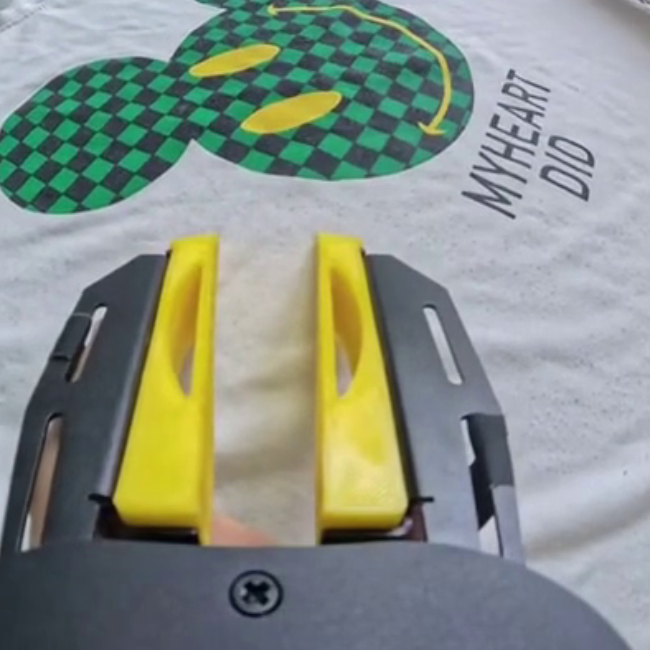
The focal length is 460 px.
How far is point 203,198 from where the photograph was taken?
261 mm

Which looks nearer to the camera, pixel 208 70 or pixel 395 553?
pixel 395 553

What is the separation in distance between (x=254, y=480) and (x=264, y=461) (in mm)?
10

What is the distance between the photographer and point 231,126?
0.284m

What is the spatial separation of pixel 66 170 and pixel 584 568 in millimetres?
378

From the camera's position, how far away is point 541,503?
203mm

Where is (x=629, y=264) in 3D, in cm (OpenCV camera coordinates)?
(19.0, -2.8, 25.4)

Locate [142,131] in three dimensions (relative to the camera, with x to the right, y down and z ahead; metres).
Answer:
(-0.125, -0.131, 0.281)

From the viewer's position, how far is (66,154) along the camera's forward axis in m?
0.272

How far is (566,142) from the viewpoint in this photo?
0.290 m

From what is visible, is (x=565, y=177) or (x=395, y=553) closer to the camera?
(x=395, y=553)

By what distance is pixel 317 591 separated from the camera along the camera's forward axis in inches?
2.17

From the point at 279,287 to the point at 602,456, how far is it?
7.45 inches

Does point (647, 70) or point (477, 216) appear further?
point (647, 70)

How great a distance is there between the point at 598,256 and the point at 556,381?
87mm

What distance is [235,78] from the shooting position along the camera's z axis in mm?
303

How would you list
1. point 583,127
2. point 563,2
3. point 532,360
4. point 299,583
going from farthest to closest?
point 563,2 > point 583,127 > point 532,360 > point 299,583

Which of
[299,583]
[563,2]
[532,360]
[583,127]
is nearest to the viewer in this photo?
[299,583]

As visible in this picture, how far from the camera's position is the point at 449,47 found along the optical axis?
32.7 centimetres

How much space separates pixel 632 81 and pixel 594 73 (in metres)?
0.041

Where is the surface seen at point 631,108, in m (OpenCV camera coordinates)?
(0.261, -0.163, 0.310)

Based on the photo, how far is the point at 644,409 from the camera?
220 millimetres

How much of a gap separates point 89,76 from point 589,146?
1.298 ft
